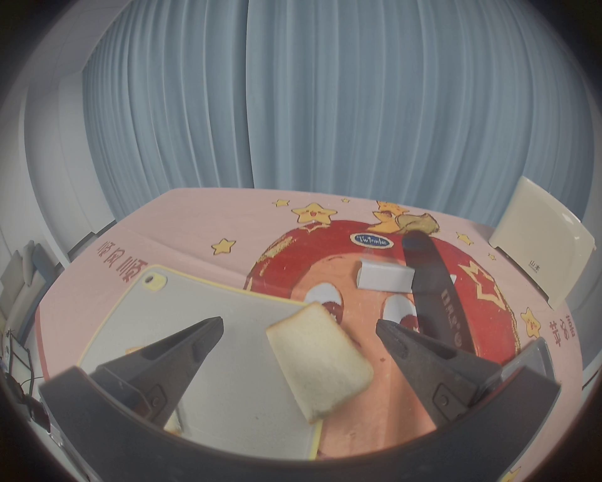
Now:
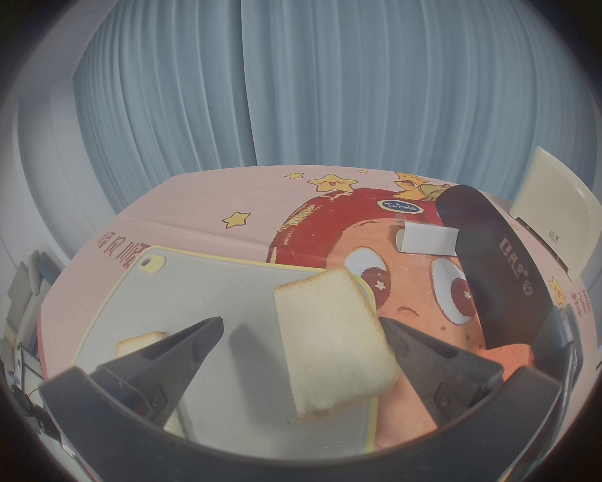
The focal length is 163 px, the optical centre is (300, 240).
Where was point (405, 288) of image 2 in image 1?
[354, 321]
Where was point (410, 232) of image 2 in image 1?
[367, 272]
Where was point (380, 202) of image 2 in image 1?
[353, 236]
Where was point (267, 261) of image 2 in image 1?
[243, 289]
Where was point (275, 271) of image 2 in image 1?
[248, 298]
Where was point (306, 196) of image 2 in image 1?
[286, 227]
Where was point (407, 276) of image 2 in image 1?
[359, 311]
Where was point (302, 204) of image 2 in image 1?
[282, 235]
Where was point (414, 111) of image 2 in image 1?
[406, 136]
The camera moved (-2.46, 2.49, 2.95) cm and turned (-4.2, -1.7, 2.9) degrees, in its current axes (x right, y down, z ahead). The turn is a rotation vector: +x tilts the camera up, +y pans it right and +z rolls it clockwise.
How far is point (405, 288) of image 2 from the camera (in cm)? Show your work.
Same point in image 1: (354, 321)
Lens distortion: too large to triangulate
Depth by eye ≈ 11.2 cm
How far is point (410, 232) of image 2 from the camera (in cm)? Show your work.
Same point in image 1: (367, 272)
Lens distortion: too large to triangulate
Depth by eye ≈ 13.0 cm
